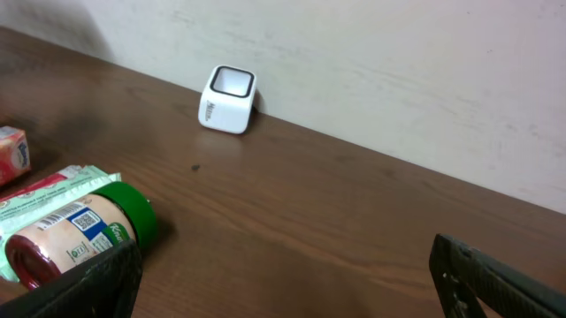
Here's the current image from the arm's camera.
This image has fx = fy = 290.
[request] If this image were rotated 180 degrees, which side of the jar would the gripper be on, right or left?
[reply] left
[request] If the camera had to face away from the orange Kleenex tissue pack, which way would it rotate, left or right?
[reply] right
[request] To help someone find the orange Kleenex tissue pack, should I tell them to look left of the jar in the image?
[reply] yes
